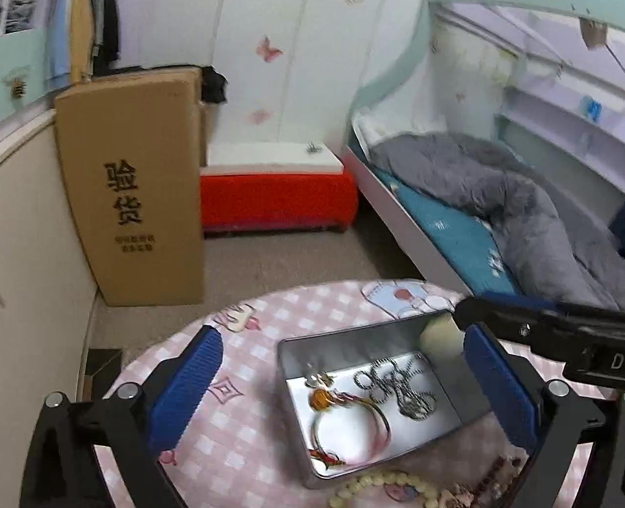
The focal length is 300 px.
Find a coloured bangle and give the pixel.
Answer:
(352,422)

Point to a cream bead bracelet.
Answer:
[383, 503]

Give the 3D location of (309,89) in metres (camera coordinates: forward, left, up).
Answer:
(1.396, 0.031, 0.839)

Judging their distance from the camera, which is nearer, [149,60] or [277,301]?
[277,301]

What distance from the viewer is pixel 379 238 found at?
165.2cm

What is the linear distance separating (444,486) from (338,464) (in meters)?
0.09

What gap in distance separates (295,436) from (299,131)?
1.58 meters

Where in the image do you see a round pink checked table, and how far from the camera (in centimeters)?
[243,459], 17.7 centimeters

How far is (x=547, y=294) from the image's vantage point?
627 millimetres

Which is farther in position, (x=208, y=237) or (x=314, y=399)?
(x=208, y=237)

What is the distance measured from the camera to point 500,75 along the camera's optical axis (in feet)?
4.97

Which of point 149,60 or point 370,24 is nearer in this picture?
point 149,60

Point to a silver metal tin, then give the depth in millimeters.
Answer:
(298, 360), 209 millimeters

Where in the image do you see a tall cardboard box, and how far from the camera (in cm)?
(138, 189), 79.8 cm

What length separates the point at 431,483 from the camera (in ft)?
0.55

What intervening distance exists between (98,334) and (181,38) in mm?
1310

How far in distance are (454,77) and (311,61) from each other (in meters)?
0.91

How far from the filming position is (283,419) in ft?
0.67

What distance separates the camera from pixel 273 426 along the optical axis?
0.20 meters

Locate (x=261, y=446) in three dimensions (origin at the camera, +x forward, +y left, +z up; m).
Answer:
(0.187, 0.041, -0.140)

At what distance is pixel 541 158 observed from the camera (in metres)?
1.50

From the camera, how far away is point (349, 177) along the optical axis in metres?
1.41

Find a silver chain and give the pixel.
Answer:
(398, 383)
